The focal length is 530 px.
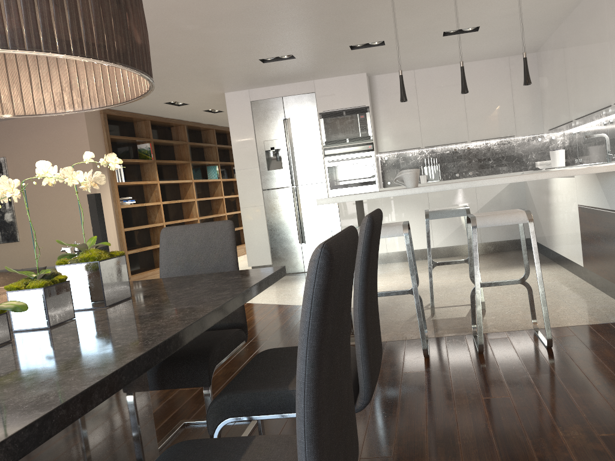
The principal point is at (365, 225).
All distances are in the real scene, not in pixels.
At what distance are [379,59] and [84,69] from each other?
5.13 metres

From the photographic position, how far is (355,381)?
1664mm

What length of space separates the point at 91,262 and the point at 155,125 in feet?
24.6

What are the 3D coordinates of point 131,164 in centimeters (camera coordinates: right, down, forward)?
(-350, -91, 790)

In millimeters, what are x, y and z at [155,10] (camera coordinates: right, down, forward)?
(-1530, -1569, 3859)

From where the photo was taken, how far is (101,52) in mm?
1261

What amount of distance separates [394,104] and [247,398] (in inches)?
233

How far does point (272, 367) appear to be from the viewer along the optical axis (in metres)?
1.74

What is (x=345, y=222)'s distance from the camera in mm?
6987

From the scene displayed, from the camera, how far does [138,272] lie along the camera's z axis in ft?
25.3

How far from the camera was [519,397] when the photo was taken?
244cm

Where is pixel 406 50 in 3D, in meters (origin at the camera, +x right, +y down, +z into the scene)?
(0.45, -1.95, 5.88)

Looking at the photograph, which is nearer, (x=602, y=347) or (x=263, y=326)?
(x=602, y=347)

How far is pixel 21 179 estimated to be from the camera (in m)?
7.17

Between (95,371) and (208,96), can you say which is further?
(208,96)

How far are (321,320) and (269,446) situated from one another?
21.0 inches

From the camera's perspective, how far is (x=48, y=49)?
1157 mm

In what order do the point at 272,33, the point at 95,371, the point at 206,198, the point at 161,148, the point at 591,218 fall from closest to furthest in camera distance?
the point at 95,371 < the point at 591,218 < the point at 272,33 < the point at 161,148 < the point at 206,198

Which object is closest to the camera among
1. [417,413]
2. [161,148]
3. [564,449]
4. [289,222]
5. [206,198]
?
[564,449]

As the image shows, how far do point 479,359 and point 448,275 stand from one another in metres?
2.66

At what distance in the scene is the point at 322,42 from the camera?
17.1ft

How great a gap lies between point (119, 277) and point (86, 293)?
0.39 ft

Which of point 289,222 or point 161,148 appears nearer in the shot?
point 289,222
